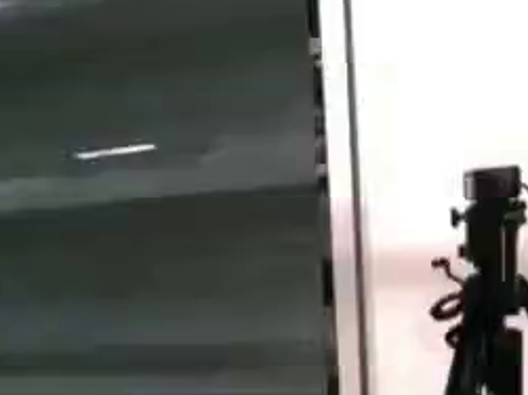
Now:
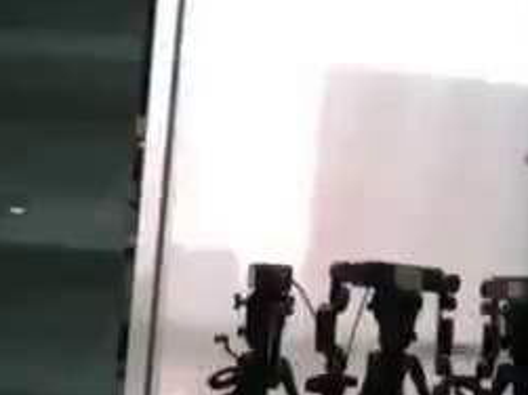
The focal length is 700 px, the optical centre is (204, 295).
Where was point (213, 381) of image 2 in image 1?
[436, 312]
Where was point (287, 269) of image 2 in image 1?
[513, 171]
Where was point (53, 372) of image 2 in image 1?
[261, 321]
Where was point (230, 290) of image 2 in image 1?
[446, 206]
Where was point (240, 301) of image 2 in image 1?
[458, 216]
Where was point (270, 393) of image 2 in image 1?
[508, 319]
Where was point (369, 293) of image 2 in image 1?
out of view
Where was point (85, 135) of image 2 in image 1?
[257, 63]
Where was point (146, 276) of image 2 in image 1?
[346, 204]
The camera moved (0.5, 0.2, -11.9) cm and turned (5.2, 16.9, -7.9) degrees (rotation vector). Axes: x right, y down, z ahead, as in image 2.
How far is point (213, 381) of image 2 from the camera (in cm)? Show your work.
In image 1: (436, 312)
Lens distortion: small
Corrected for the turn = (436, 312) rotated by (-5.2, -16.9, 7.9) degrees = (214, 390)
Disparity in y = 390 − 381 = 9 px, too small to triangulate
Depth ≈ 151.8 cm
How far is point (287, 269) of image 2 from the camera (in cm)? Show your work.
In image 1: (513, 171)
Lens distortion: small
Corrected for the turn = (513, 171) rotated by (-5.2, -16.9, 7.9) degrees = (296, 269)
Disparity in x = 296 − 287 = 9 px, too small to triangulate
Depth ≈ 124.4 cm
